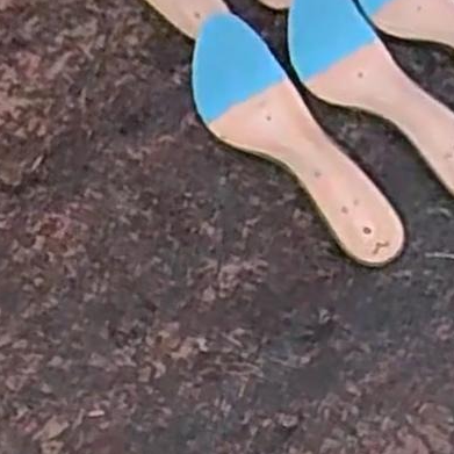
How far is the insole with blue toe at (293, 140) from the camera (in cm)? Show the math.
Opposite edges: (199, 32), (382, 266)
Actual span ≈ 22.0 cm
Span in the image = sqrt((382 - 199)^2 + (266 - 32)^2) = 297 px
Focal length ≈ 880 px
Depth = focal length * actual span / span in the image = 880 * 22.0 / 297 = 65.2 cm
